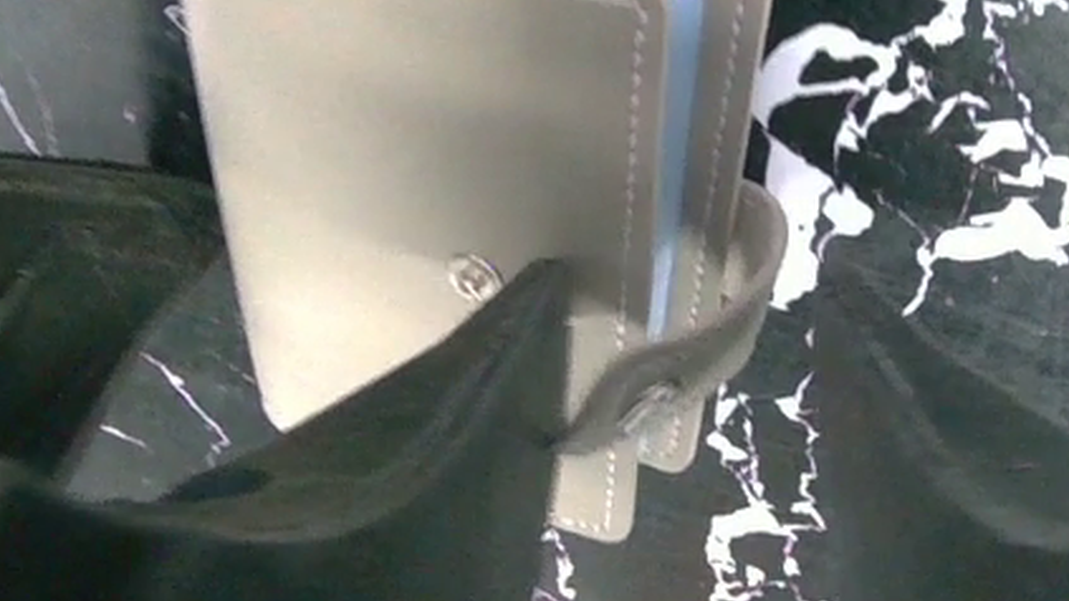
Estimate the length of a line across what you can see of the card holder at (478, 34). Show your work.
Real size ≈ 8.3 cm
Edge pixels: (208, 139), (782, 250)
Size in the image = √((782 - 208)² + (250 - 139)²) = 585 px
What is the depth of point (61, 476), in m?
0.150
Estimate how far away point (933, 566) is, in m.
0.070
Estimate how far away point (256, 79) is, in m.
0.146
